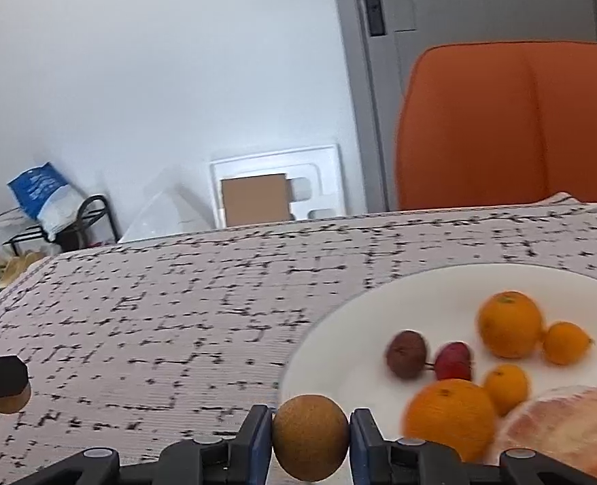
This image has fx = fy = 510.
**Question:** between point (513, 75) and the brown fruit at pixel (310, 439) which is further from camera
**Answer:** point (513, 75)

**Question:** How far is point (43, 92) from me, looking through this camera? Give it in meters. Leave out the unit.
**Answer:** 1.81

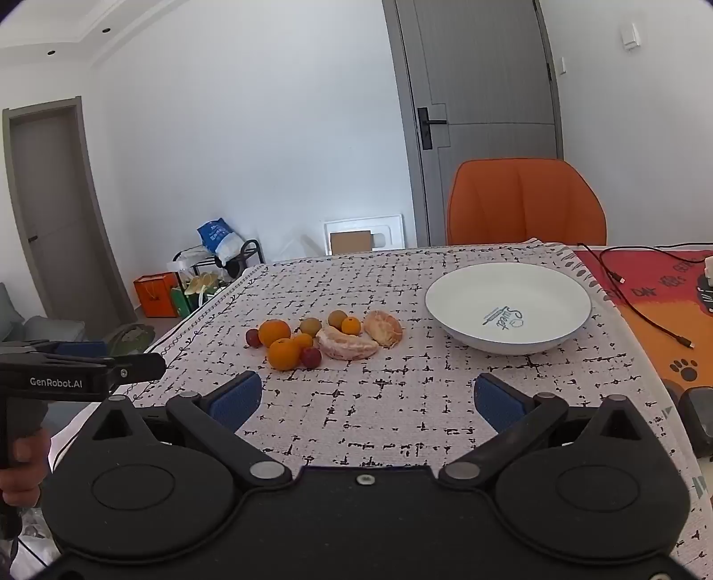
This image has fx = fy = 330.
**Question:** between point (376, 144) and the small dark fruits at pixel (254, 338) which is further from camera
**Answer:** point (376, 144)

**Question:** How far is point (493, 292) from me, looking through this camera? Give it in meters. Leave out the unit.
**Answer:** 0.44

